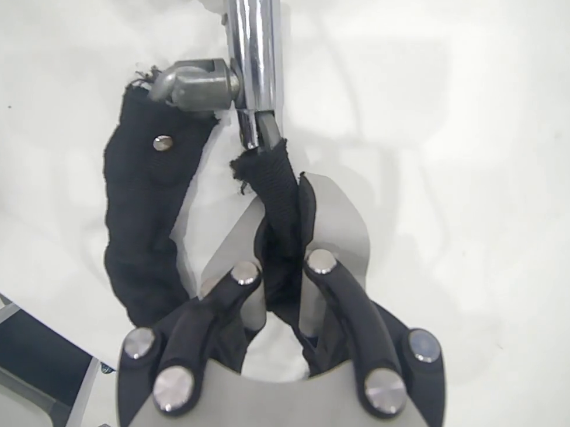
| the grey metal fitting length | 3.0 cm |
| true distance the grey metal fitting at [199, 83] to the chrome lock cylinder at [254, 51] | 2.0 cm |
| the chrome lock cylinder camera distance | 8.6 cm |
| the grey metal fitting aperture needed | 1.6 cm |
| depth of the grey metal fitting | 8.8 cm |
